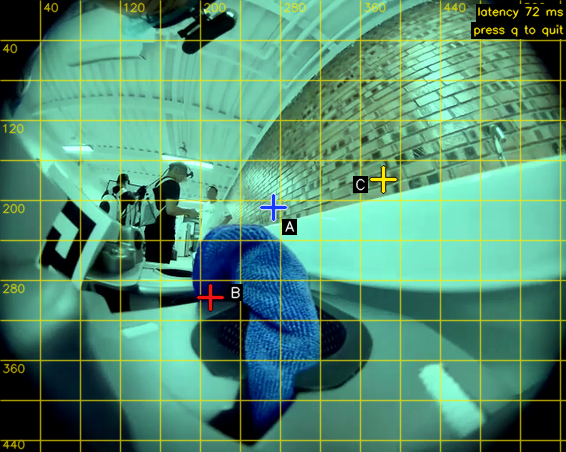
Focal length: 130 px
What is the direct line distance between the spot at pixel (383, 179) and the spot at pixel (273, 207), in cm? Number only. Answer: 94.5
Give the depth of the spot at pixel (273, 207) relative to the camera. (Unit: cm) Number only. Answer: 126.2
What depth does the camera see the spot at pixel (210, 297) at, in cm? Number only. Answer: 7.9
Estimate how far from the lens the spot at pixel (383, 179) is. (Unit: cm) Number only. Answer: 46.9
